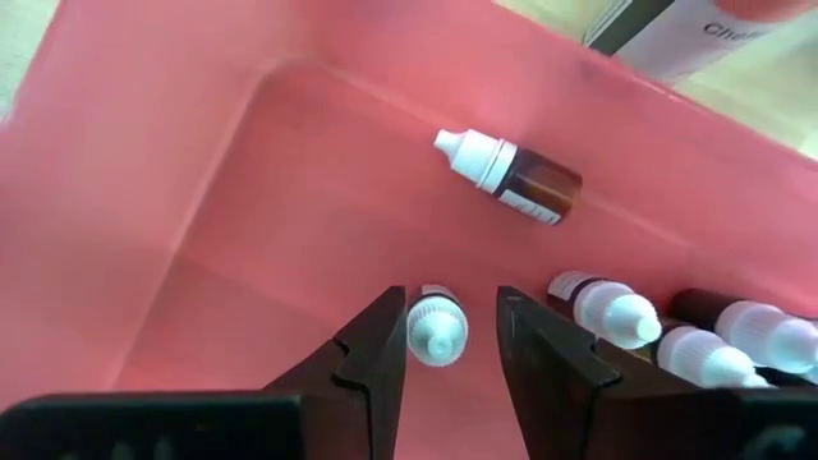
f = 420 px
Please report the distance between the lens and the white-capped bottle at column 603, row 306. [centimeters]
around 11.1 centimeters
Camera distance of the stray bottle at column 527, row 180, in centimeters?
around 13.2 centimeters
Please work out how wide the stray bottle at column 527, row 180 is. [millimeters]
around 17 millimeters
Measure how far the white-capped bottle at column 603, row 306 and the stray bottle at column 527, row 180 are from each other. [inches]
around 1.7 inches
